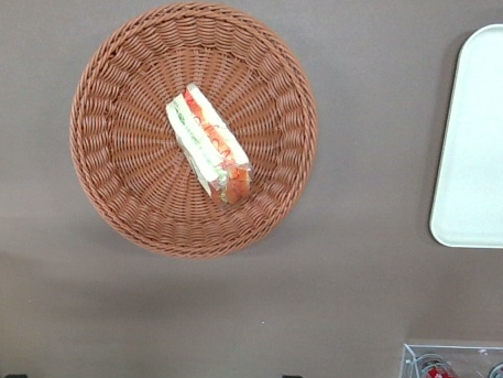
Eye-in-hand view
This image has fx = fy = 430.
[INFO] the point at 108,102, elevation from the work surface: 1.7 centimeters
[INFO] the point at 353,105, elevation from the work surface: 0.0 centimeters
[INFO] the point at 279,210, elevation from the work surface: 5.6 centimeters
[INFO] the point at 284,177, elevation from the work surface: 3.3 centimeters
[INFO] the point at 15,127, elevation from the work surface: 0.0 centimeters
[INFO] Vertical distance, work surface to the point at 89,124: 3.7 centimeters
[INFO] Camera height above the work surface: 56.9 centimeters
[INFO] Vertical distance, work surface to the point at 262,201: 2.9 centimeters
